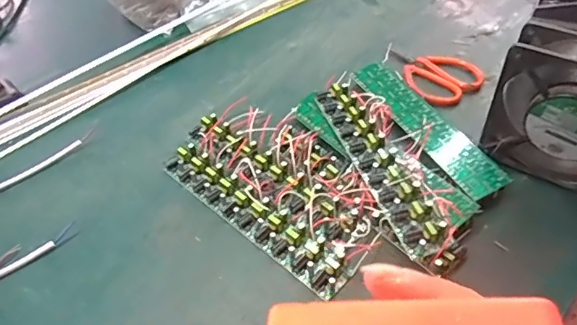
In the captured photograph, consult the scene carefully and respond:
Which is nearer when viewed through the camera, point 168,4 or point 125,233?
point 125,233

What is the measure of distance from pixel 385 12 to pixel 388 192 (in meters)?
0.331

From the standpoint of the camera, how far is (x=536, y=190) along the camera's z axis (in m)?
0.427

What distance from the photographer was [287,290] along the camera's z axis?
372 millimetres

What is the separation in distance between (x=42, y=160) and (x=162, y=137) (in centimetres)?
11.9

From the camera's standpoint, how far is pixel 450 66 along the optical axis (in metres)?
0.549

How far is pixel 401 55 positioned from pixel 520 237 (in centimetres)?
25.8

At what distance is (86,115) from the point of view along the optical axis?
20.82 inches

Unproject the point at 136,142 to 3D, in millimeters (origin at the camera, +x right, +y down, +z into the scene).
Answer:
(-151, -20, 492)

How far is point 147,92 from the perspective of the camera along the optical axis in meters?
0.548

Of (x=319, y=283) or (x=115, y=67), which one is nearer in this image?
(x=319, y=283)

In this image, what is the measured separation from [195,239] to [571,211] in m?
0.316

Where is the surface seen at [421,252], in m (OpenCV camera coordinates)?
(0.099, 0.067, 0.367)

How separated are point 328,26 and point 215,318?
0.410m

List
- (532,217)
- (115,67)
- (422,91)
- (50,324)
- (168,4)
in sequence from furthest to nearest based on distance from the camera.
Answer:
(168,4) > (115,67) > (422,91) > (532,217) > (50,324)

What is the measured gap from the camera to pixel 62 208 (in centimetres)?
44.2

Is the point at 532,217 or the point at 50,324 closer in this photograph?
the point at 50,324

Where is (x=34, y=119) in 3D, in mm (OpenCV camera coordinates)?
(-271, -46, 528)

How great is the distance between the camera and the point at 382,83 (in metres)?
0.519

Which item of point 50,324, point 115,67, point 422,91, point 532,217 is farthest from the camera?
point 115,67

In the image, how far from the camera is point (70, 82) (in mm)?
566

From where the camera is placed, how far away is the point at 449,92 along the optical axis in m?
0.520

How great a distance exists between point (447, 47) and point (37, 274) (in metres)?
0.488
